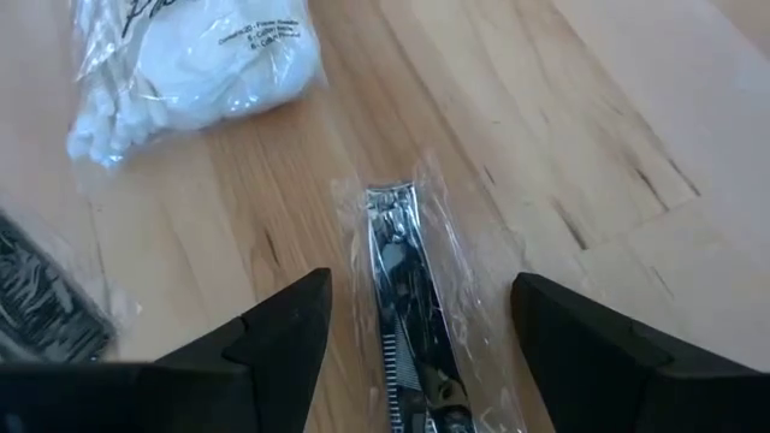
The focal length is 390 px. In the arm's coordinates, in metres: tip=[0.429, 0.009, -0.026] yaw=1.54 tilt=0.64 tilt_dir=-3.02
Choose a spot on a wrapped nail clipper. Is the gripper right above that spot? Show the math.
Wrapped nail clipper: pixel (403, 289)
Going straight down, the gripper lands at: (423, 284)
Error right in the picture ≈ -0.005 m
Error up in the picture ≈ -0.003 m
Picture right, in the arm's axes = (cos(yaw), sin(yaw)) = (cos(1.54), sin(1.54)) = (0.031, 1.000)
Picture up, in the arm's axes = (-sin(yaw), cos(yaw)) = (-1.000, 0.031)
Move = error right × picture right + error up × picture up = -0.005 × (0.031, 1.000) + (-0.003) × (-1.000, 0.031) = (0.003, -0.005) m
New position = tip + move = (0.429, 0.009) + (0.003, -0.005) = (0.432, 0.004) m
Length of the move = √(0.003² + (-0.005)²) = 0.006 m
Lined up (within 0.02 m)? 0.006 < 0.02, so yes
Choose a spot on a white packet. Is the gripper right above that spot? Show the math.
White packet: pixel (193, 66)
Going straight down, the gripper lands at: (423, 284)
Error right in the picture ≈ -0.063 m
Error up in the picture ≈ 0.058 m
Picture right, in the arm's axes = (cos(yaw), sin(yaw)) = (cos(1.54), sin(1.54)) = (0.031, 1.000)
Picture up, in the arm's axes = (-sin(yaw), cos(yaw)) = (-1.000, 0.031)
Move = error right × picture right + error up × picture up = -0.063 × (0.031, 1.000) + 0.058 × (-1.000, 0.031) = (-0.060, -0.061) m
New position = tip + move = (0.429, 0.009) + (-0.060, -0.061) = (0.369, -0.052) m
Length of the move = √((-0.060)² + (-0.061)²) = 0.086 m
Lined up (within 0.02 m)? 0.086 ≥ 0.02, so no
